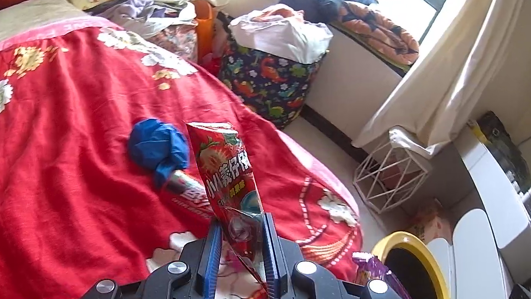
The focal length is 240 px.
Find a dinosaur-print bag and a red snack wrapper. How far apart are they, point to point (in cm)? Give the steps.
Dinosaur-print bag: at (273, 85), depth ~ 109.1 cm
Red snack wrapper: at (224, 168), depth ~ 11.5 cm
Gap across the image ~ 43.7 cm
Depth gap = 109.1 - 11.5 = 97.6 cm
Distance = sqrt(gap across the image**2 + depth gap**2) = sqrt(43.7**2 + 97.6**2) = 106.9 cm
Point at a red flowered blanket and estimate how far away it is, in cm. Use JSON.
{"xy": [44, 208], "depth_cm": 15.5}
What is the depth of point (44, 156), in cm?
18.2
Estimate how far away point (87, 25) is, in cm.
41.5
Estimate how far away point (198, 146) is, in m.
0.117
